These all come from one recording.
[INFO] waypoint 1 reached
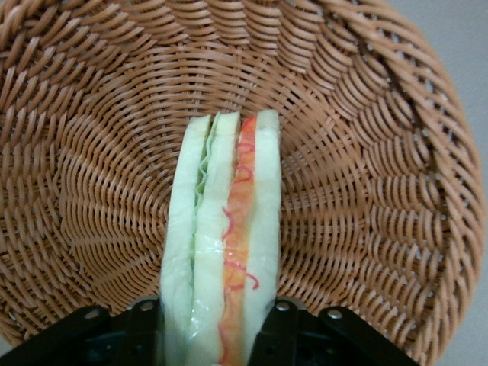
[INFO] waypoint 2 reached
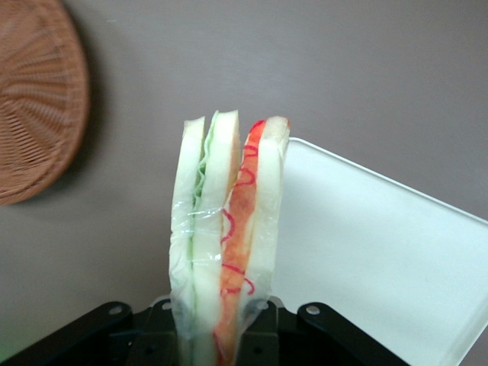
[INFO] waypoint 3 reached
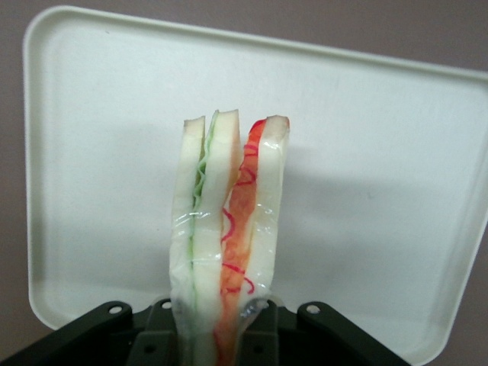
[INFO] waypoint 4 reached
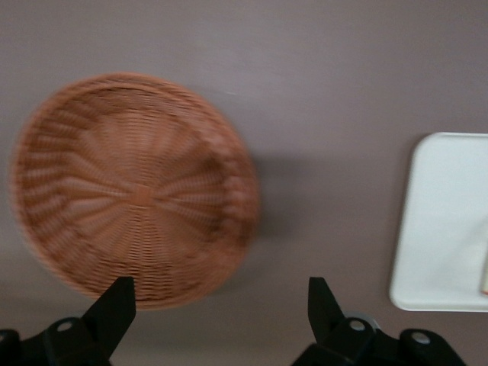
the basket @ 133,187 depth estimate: 0.389 m
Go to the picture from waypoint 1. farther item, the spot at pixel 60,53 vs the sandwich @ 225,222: The spot at pixel 60,53
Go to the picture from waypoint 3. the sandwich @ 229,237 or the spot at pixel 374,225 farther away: The spot at pixel 374,225
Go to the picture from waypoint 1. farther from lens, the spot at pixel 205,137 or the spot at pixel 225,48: The spot at pixel 225,48
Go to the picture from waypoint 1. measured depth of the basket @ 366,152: 0.171 m
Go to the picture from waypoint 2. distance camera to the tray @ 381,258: 0.403 m
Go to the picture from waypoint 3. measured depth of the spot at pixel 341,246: 0.260 m
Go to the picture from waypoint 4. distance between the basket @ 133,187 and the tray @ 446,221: 0.435 m
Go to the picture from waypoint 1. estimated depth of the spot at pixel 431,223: 0.144 m
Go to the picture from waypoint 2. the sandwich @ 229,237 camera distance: 0.119 m
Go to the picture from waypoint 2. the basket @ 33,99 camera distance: 0.372 m
